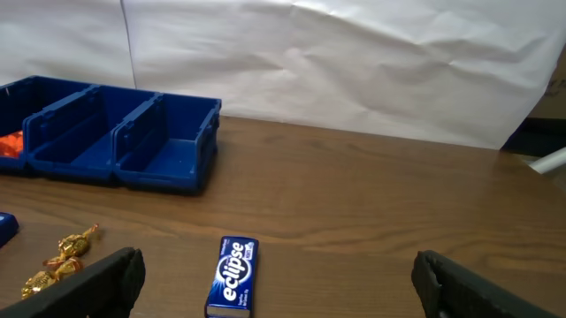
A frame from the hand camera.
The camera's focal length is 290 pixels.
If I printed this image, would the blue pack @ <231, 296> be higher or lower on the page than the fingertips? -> Lower.
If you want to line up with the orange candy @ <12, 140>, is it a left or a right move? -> Left.
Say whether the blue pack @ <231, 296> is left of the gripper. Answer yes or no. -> Yes.
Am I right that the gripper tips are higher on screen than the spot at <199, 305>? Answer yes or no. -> Yes.
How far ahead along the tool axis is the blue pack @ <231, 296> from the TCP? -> 86 mm.
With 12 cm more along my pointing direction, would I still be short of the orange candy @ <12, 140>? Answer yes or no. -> Yes.
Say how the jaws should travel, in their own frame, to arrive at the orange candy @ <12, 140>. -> Left by 348 mm, down by 77 mm, forward by 256 mm.
